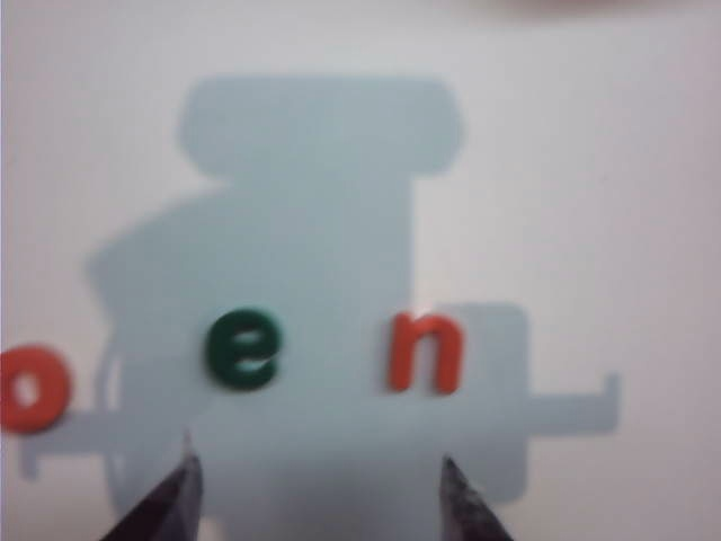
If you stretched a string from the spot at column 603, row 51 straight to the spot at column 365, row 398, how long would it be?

It comes to 13.3cm.

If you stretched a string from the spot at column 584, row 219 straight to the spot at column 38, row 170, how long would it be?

It comes to 16.7cm.

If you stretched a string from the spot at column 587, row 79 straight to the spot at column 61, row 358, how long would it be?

It comes to 18.3cm.

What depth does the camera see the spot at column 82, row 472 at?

The camera is 15.5cm from the spot at column 82, row 472.

